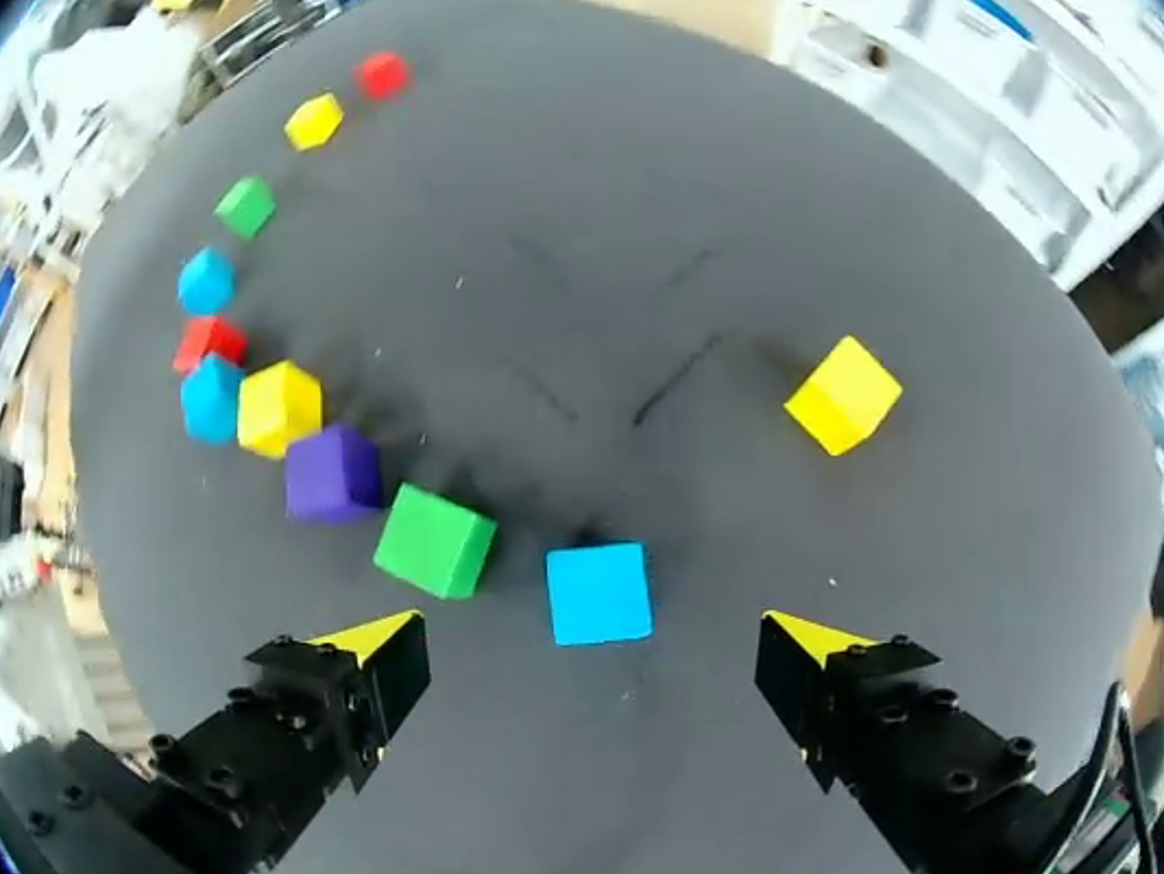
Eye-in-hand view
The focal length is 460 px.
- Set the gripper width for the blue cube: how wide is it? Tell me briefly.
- roughly 3.0 centimetres
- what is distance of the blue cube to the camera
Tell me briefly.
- That's 13.4 centimetres.
